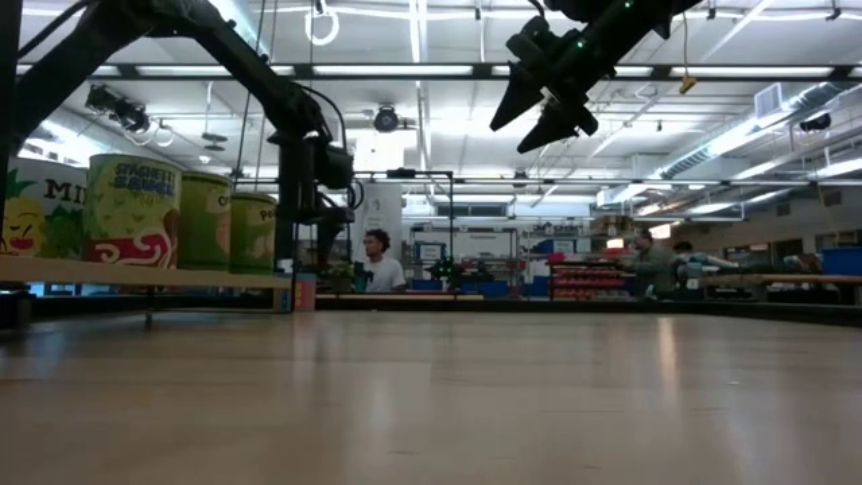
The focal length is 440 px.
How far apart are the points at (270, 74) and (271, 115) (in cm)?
6.3
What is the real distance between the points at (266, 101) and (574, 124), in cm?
45.9
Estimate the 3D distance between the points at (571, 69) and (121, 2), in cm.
50.8
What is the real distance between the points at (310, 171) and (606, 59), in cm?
45.4
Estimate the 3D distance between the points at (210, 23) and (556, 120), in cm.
47.4
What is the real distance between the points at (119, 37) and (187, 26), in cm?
11.0
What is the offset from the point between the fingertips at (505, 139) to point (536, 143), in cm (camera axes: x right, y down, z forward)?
4.3, 0.3, 1.1
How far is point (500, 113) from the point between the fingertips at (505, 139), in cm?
4.8
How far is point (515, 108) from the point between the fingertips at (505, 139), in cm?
6.4
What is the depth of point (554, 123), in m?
0.58
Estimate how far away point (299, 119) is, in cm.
68.7
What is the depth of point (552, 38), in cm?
53.1
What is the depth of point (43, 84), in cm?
43.8
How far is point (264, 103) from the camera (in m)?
0.68
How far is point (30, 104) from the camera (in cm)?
42.9
